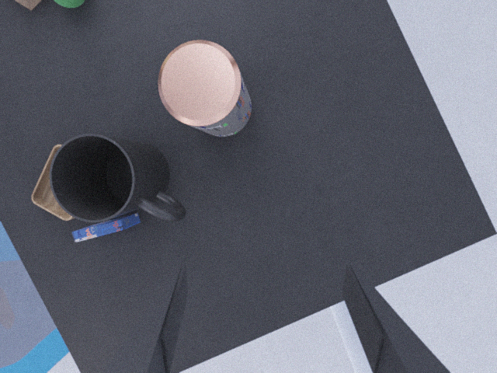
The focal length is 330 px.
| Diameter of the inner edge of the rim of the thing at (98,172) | 3.0 inches |
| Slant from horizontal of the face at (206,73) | 0 degrees |
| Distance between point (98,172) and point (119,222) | 2.6 inches |
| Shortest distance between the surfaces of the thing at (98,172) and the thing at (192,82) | 2.2 inches |
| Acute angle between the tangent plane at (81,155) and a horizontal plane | 90 degrees |
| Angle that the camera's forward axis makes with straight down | 6 degrees |
